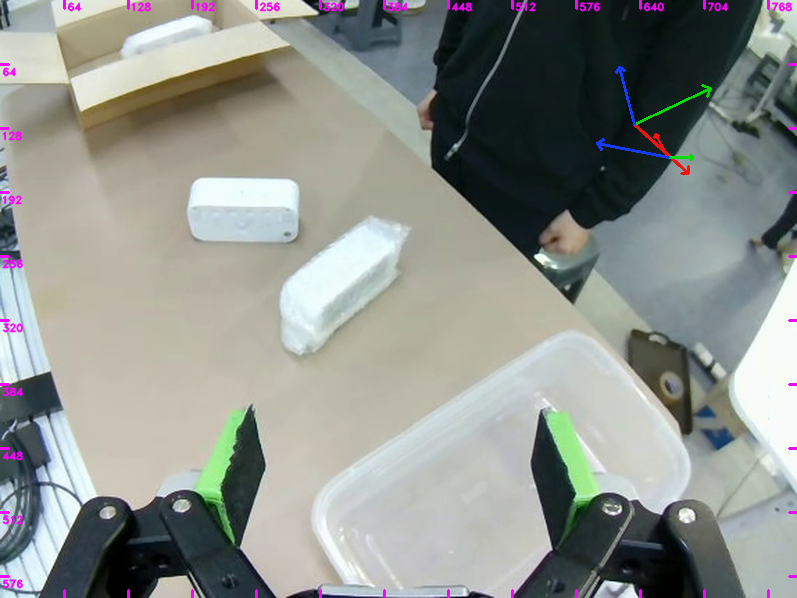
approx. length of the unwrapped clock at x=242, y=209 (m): 0.137
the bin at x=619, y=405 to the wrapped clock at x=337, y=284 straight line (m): 0.318
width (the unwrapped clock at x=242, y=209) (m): 0.080
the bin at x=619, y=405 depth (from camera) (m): 0.462
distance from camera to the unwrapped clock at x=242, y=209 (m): 0.579
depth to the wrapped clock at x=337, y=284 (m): 0.512
